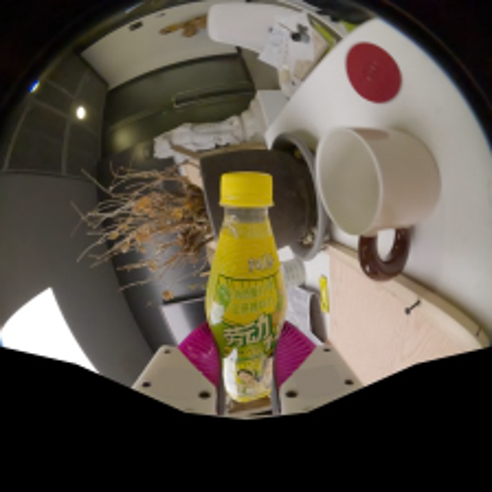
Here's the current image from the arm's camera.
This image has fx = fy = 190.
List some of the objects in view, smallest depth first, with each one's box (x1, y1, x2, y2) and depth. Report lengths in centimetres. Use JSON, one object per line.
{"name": "white mug", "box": [316, 127, 441, 281], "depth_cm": 16.0}
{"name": "dark gray bucket", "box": [200, 134, 327, 259], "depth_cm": 32.8}

